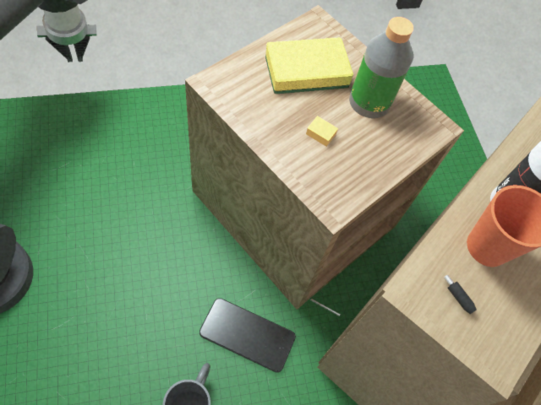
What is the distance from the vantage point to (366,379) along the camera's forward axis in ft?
2.476

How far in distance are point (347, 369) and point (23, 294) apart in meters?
0.546

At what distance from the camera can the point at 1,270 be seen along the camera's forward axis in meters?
0.812

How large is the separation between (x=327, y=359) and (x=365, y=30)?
75.97 inches

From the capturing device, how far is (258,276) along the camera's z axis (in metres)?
0.952

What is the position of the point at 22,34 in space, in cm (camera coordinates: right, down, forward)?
(-103.7, -70.5, 220.8)

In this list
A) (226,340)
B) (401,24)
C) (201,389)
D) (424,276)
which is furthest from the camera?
(226,340)

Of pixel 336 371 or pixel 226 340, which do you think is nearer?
pixel 336 371

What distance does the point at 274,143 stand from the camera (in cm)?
70.4

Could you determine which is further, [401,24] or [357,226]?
[357,226]

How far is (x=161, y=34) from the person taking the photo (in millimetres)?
2284

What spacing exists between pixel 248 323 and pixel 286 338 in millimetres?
69

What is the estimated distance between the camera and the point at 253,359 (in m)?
0.874

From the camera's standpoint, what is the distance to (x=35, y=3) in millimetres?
704

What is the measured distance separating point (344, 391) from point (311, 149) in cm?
42.4

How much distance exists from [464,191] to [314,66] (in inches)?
10.64

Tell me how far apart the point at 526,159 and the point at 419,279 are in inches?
6.55

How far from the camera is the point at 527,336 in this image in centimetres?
54.4

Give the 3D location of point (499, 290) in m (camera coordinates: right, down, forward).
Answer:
(0.244, 0.094, 0.565)

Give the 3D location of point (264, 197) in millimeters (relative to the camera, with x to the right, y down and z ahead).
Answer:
(-9, -8, 754)

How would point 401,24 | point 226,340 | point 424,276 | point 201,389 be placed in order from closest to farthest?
point 424,276, point 401,24, point 201,389, point 226,340

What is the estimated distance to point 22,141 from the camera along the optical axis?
1.035 meters

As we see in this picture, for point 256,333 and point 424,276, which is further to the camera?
point 256,333
